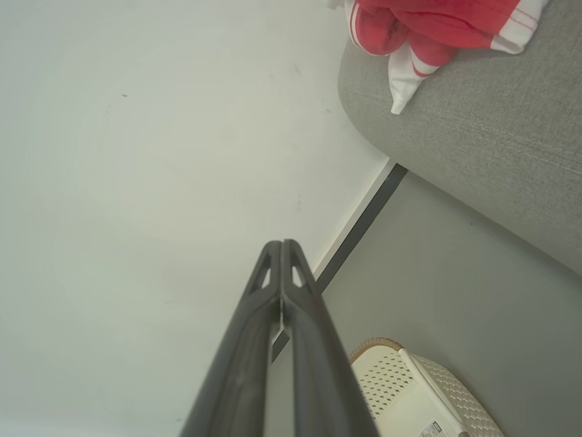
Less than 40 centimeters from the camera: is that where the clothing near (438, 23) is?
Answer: Yes.
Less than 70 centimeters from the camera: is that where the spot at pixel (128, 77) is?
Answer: Yes.
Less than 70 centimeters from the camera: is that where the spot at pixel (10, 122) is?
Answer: Yes.
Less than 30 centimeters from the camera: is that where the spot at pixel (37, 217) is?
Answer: No.
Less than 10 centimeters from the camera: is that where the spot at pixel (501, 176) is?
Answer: No.
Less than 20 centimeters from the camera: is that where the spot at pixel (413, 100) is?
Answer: No.
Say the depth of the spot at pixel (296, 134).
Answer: Approx. 59.6 centimeters.
